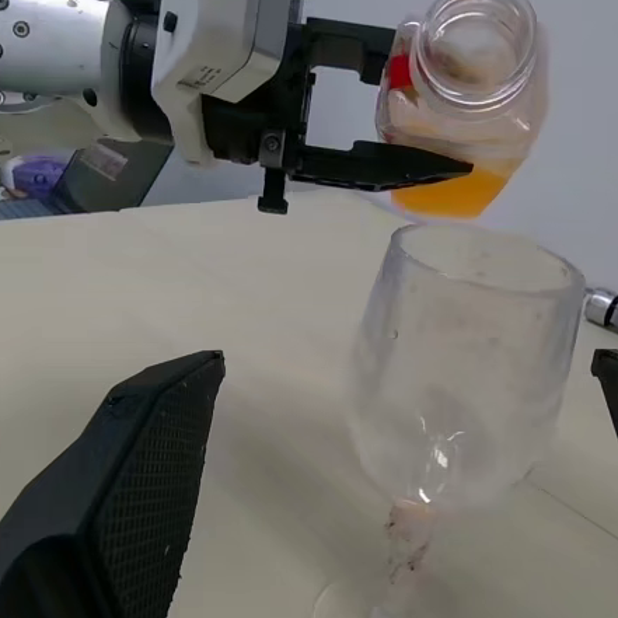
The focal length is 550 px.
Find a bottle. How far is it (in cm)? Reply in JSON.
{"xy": [464, 83], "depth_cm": 19.3}
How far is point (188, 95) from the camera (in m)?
0.188
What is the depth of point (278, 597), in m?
0.244
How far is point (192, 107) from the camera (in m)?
0.197
